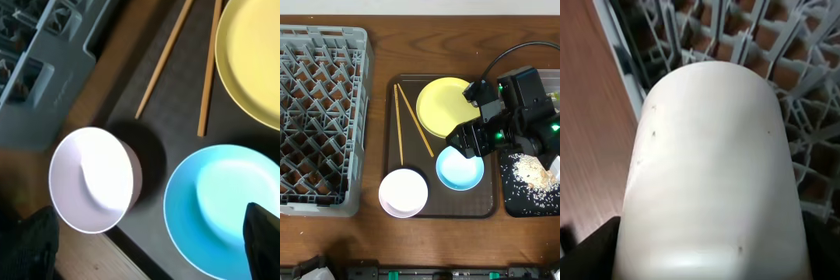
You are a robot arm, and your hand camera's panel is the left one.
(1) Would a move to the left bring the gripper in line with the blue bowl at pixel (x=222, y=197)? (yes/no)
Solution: No
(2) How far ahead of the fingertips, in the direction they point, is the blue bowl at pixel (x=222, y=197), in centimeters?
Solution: It's 15.4 centimeters.
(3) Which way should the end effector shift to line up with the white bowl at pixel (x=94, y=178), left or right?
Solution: Confirmed: left.
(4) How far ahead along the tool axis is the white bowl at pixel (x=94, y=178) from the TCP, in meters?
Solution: The white bowl at pixel (x=94, y=178) is 0.225 meters ahead.
